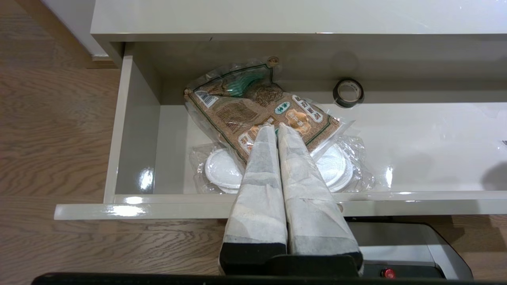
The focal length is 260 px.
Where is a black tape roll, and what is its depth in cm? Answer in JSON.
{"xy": [349, 82], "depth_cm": 60.5}
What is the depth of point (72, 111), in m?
1.052
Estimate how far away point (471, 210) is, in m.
0.413
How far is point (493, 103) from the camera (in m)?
0.615
